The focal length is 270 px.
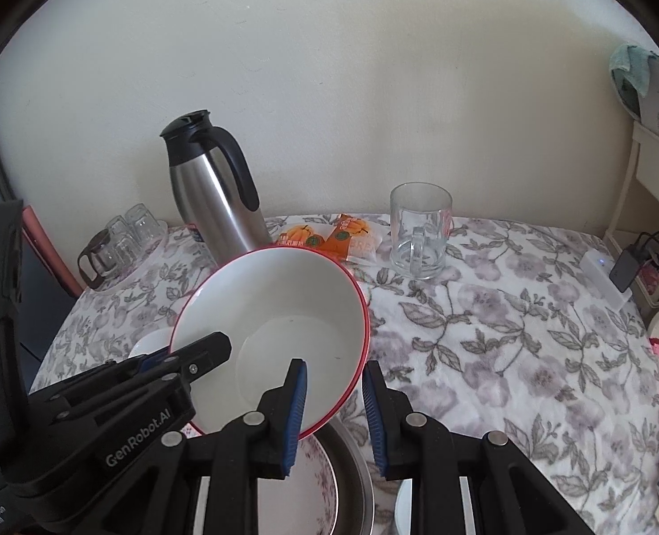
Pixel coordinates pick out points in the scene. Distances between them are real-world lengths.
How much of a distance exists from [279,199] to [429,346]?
42.7cm

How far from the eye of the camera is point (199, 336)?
15.8 centimetres

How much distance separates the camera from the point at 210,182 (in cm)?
35.9

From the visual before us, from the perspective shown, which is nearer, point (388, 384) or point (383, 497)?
point (383, 497)

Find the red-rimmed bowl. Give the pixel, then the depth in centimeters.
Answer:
[281, 307], 18.5 centimeters

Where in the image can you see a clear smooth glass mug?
(419, 231)

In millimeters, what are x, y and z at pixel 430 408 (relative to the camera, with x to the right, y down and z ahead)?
(105, 144, 241)

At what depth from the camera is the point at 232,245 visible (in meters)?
0.42

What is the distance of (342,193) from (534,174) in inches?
15.33

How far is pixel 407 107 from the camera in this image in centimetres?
39.1

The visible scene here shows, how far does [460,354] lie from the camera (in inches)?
10.95

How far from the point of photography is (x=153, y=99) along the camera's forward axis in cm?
42.7

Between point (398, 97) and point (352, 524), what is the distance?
1.791 ft

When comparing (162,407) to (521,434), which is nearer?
(162,407)

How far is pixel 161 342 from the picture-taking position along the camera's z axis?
1.013 ft

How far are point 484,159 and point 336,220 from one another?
11.91 inches

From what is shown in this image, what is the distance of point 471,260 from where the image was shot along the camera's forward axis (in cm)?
38.3

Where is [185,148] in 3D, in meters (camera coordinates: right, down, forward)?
(-0.201, -0.173, 0.323)

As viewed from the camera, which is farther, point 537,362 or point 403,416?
point 537,362
